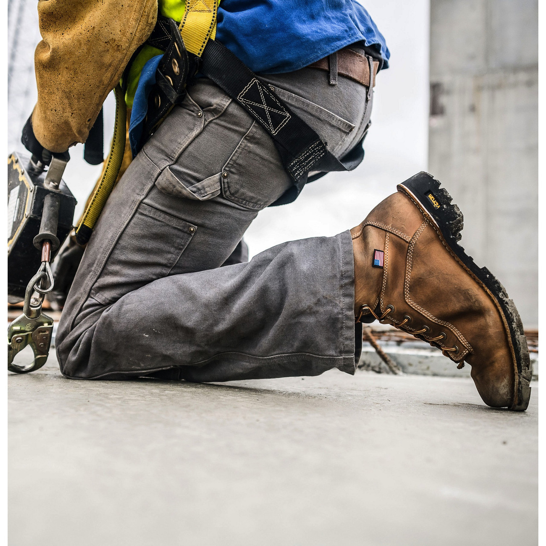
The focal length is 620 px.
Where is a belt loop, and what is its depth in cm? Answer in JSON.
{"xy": [370, 77], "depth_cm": 85.6}
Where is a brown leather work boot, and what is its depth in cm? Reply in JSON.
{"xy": [439, 290], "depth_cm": 72.3}
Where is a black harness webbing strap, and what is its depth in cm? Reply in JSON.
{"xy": [272, 117], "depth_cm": 78.0}
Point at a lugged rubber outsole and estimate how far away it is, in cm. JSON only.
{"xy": [452, 237], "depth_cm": 72.3}
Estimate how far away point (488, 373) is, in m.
0.71
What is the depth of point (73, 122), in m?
0.81
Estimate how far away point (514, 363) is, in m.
0.70
